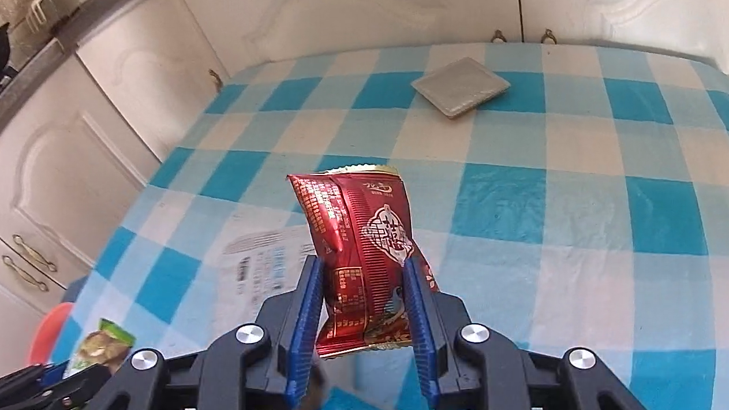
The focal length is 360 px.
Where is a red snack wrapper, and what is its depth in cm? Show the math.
Position in the image: (357, 210)
Endpoints: (351, 167), (381, 347)
Apparent size = √((381 - 351)² + (347 - 167)²) = 182 px
Actual size ≈ 6.7 cm
Depth = focal length × actual size / apparent size = 360 × 6.7 / 182 = 13.3 cm
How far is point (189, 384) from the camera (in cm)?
6.2
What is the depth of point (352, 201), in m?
0.12
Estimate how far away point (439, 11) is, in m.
0.32
